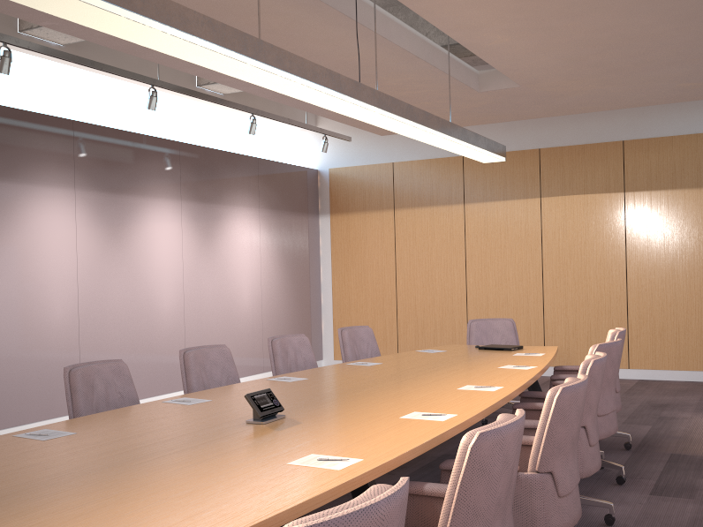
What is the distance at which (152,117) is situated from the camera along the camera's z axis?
30.9 feet

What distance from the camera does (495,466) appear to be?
242cm

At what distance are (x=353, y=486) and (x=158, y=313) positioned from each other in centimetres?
665

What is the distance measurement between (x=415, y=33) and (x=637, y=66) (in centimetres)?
193

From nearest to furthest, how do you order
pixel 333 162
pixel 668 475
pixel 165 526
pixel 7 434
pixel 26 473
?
pixel 165 526, pixel 26 473, pixel 7 434, pixel 668 475, pixel 333 162

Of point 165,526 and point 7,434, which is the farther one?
point 7,434

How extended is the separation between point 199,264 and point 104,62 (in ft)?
8.33

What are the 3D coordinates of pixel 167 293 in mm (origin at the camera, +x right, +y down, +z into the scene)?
(-2097, 344, 9043)

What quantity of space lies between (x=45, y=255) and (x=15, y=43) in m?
2.36

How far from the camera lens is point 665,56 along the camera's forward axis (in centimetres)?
611

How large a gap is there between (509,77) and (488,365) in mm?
2608

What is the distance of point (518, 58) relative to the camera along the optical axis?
6133 millimetres

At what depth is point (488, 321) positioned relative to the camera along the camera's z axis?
7726 millimetres

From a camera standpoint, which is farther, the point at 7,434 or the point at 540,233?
the point at 540,233

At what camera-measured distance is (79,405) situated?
4.48m

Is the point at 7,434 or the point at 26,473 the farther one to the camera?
the point at 7,434

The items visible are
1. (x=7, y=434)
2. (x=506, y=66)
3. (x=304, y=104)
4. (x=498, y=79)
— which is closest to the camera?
(x=7, y=434)

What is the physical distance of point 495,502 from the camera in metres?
2.45

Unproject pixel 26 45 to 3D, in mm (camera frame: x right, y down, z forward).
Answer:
(-2403, -1612, 5942)

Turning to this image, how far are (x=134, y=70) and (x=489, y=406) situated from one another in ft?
20.9

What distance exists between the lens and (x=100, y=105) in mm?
8702

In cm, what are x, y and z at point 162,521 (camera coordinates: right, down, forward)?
(-54, 73, 224)

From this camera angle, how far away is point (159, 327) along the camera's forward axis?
892 cm
